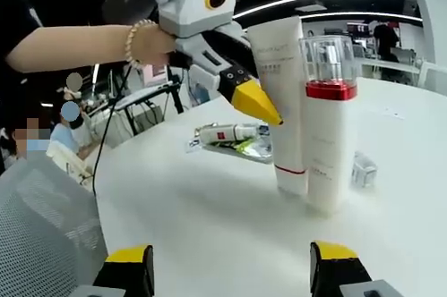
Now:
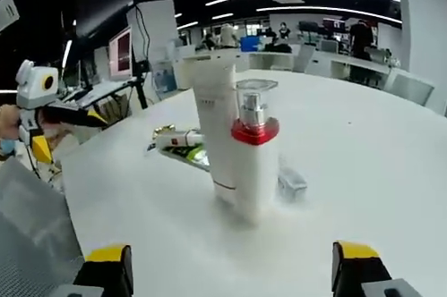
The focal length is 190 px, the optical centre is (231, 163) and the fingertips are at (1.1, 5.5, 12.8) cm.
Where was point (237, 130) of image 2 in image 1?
[313, 86]
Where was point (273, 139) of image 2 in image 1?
[353, 99]
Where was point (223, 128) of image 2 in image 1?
[291, 94]
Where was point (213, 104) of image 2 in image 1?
[279, 68]
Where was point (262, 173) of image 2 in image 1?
[344, 141]
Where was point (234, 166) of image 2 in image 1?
[305, 141]
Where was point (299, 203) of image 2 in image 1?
[370, 190]
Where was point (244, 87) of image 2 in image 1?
[317, 38]
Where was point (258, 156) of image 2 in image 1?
[341, 116]
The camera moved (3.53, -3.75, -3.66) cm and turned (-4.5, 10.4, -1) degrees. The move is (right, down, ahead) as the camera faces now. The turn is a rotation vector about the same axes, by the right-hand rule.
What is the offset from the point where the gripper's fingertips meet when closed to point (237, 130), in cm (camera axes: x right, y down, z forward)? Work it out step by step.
Same point in image 1: (313, 86)
Lens distortion: too large to triangulate
Estimated depth ≈ 16.7 cm
Right of the camera = (x − centre x) × depth ÷ focal length = (237 − 231) × 16.7 ÷ 190 = 0.5 cm
Down from the camera = (y − centre y) × depth ÷ focal length = (130 − 163) × 16.7 ÷ 190 = -2.9 cm
From the fingertips = (right, down, depth) − fingertips = (0.5, -2.9, 16.7) − (1.1, 5.5, 12.8) = (-0.6, -8.4, 3.9) cm
Between the fingers? no
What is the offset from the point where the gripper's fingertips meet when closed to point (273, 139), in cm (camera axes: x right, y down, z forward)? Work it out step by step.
Same point in image 1: (353, 99)
Lens distortion: too large to triangulate
Estimated depth ≈ 16.8 cm
Right of the camera = (x − centre x) × depth ÷ focal length = (273 − 231) × 16.8 ÷ 190 = 3.7 cm
Down from the camera = (y − centre y) × depth ÷ focal length = (139 − 163) × 16.8 ÷ 190 = -2.1 cm
From the fingertips = (right, down, depth) − fingertips = (3.7, -2.1, 16.8) − (1.1, 5.5, 12.8) = (2.6, -7.6, 4.0) cm
Between the fingers? no
